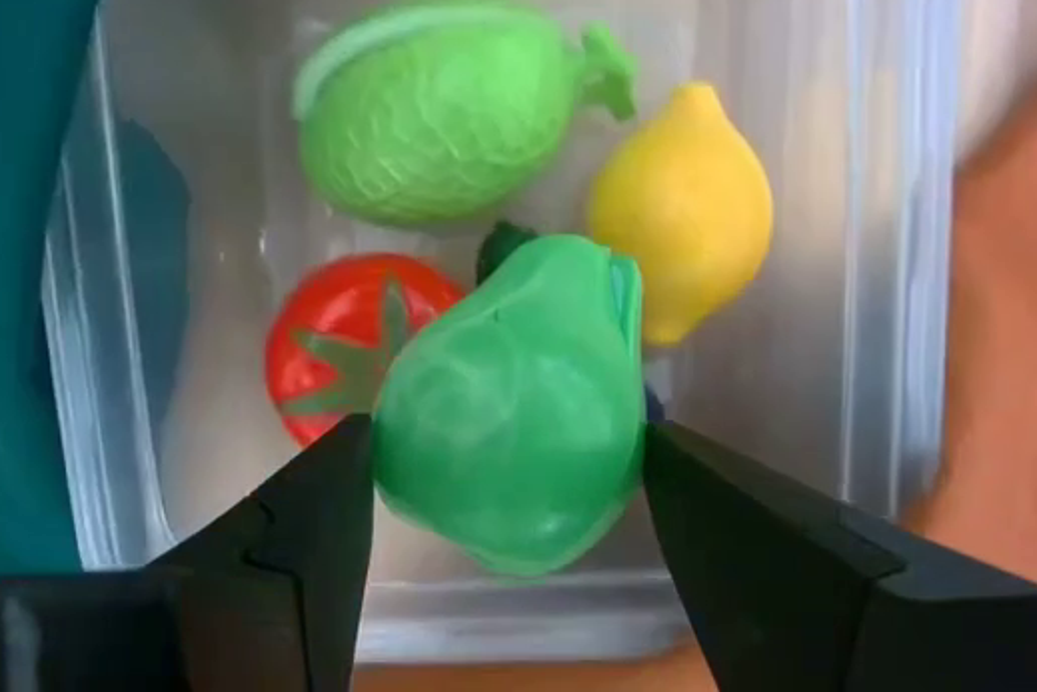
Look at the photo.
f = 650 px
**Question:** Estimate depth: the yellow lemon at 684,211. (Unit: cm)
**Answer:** Approx. 14.2 cm

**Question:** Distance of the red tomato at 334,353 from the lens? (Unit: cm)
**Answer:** Approx. 15.1 cm

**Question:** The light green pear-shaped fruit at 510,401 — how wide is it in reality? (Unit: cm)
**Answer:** Approx. 4.4 cm

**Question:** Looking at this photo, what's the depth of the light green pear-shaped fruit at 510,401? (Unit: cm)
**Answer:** Approx. 10.0 cm

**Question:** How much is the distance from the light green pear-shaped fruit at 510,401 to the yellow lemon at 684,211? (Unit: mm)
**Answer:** Approx. 71 mm

